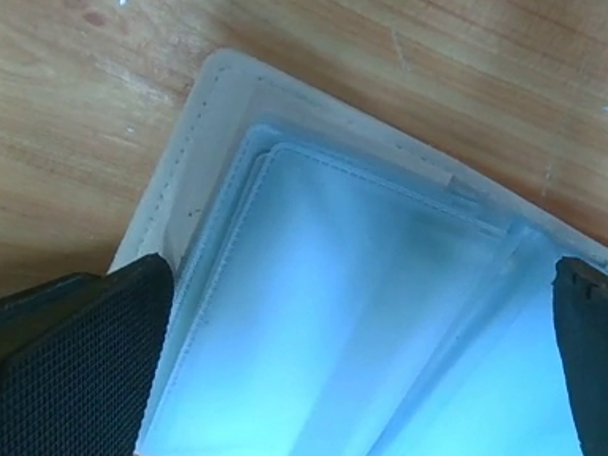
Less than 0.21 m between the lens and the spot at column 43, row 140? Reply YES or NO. YES
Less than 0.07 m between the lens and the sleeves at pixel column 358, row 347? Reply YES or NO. NO
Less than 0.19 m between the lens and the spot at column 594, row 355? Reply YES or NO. YES
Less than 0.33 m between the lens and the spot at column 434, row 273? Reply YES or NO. YES
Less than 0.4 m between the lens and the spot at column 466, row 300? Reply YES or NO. YES
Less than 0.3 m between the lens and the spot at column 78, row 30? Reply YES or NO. YES
